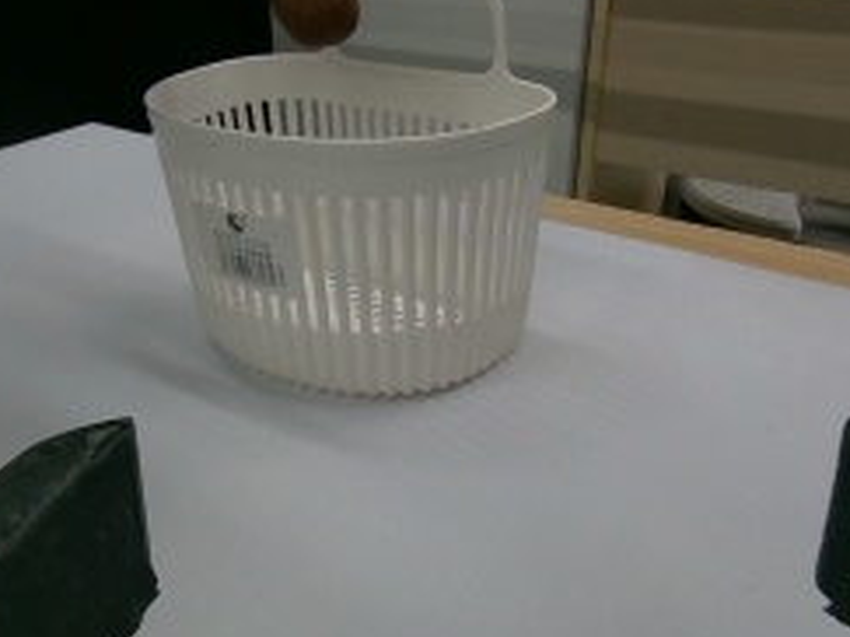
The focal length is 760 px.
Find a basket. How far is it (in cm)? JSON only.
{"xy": [358, 166], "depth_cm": 24.0}
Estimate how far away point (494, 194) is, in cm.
26.3
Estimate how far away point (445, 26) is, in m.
1.50
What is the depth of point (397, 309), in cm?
27.3
